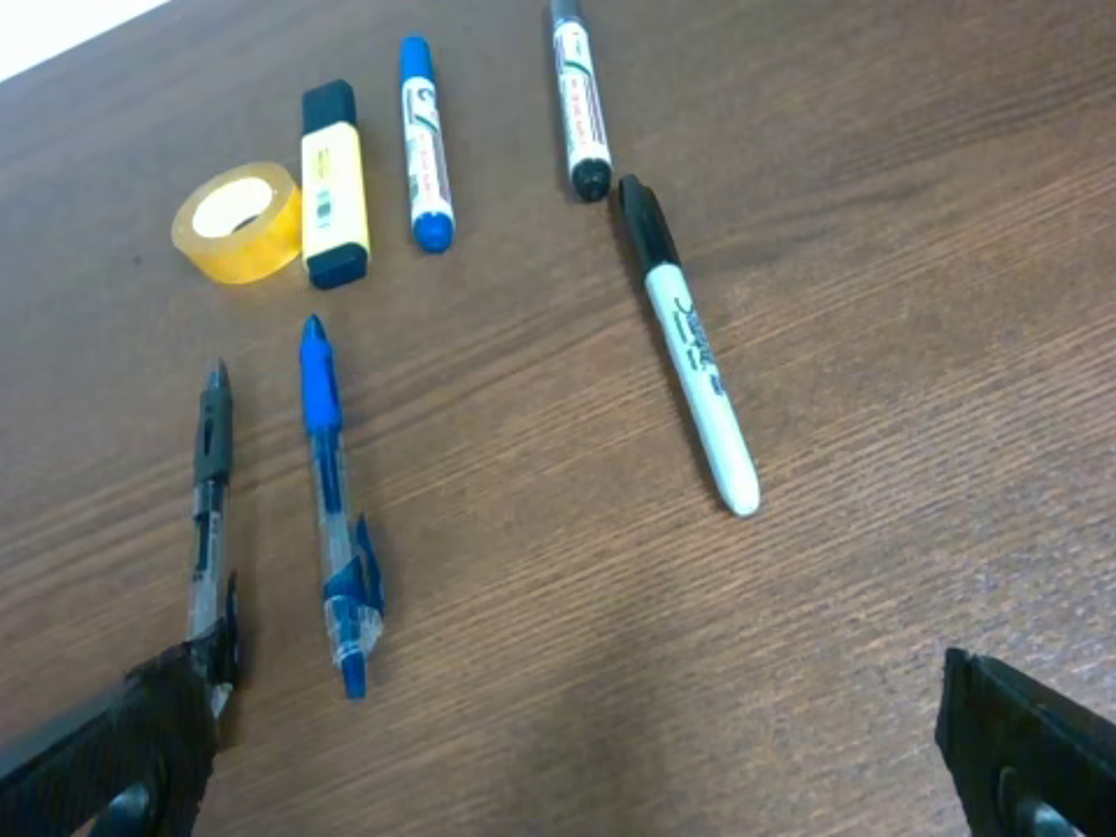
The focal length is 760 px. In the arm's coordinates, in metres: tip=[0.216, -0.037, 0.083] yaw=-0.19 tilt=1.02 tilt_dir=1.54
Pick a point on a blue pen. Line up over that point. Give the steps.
Blue pen: pixel (331, 524)
Going straight down, the gripper lands at: (689, 785)
Error right in the image ≈ -0.103 m
Error up in the image ≈ 0.073 m
Image right, in the arm's axes = (cos(yaw), sin(yaw)) = (cos(-0.19), sin(-0.19)) = (0.982, -0.189)
Image up, in the arm's axes = (-sin(yaw), cos(yaw)) = (0.189, 0.982)
Move = error right · image right + error up · image up = -0.103 · (0.982, -0.189) + 0.073 · (0.189, 0.982) = (-0.087, 0.091) m
Target = tip + move = (0.216, -0.037) + (-0.087, 0.091) = (0.129, 0.054) m
Distance to move = √((-0.087)² + 0.091²) = 0.126 m
Lined up before the move (within 0.02 m)? 0.126 ≥ 0.02, so no
